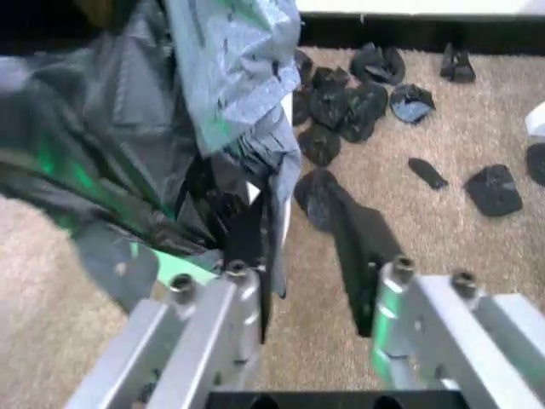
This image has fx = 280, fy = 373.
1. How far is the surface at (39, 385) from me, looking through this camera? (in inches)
It's about 13.4 in away.
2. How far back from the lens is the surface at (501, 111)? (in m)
0.423 m from the camera.
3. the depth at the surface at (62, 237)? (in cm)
Maybe 43.0 cm.
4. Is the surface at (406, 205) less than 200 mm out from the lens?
No
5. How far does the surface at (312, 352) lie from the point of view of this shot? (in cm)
It's roughly 32.0 cm from the lens.
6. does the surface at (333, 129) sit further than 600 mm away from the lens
No
